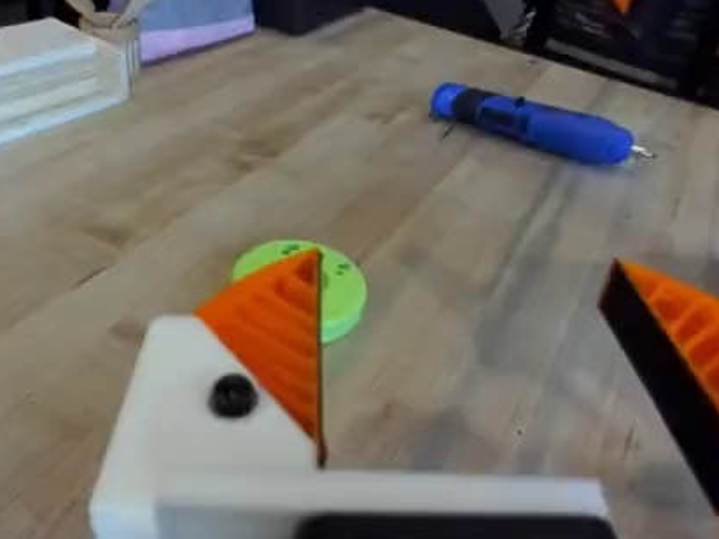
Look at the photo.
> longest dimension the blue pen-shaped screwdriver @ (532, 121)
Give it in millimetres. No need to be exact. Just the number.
240
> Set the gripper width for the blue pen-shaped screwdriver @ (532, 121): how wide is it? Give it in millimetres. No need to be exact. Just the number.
45
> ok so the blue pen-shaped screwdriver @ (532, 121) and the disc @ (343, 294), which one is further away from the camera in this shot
blue pen-shaped screwdriver
